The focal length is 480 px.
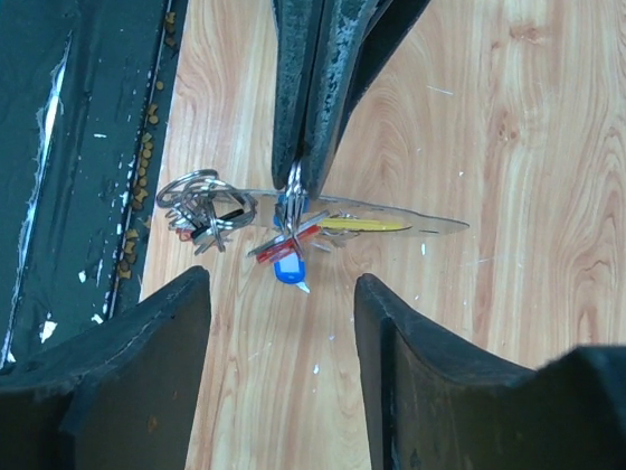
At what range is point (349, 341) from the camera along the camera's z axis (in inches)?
14.63

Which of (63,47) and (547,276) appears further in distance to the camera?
(547,276)

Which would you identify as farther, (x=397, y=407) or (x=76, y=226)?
(x=76, y=226)

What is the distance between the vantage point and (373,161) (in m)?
0.383

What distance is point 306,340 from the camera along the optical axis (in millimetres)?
367

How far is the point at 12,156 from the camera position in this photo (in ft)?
1.111

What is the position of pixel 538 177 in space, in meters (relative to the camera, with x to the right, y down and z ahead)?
(0.188, -0.048, 0.404)

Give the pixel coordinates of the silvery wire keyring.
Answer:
(292, 187)

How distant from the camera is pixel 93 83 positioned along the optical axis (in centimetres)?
35.3

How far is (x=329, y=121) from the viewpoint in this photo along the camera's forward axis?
0.353 feet

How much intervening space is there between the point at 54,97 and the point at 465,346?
36.0cm

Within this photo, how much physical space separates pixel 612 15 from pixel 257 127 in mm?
333

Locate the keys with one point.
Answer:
[287,260]

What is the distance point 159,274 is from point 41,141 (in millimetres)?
128

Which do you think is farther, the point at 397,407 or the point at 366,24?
the point at 366,24

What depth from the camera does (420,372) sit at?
0.234ft

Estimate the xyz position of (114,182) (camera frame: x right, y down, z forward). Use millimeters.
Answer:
(-148, -39, 353)

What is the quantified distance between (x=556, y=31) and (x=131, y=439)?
0.464 meters

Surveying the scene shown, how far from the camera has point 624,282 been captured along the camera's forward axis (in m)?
0.410
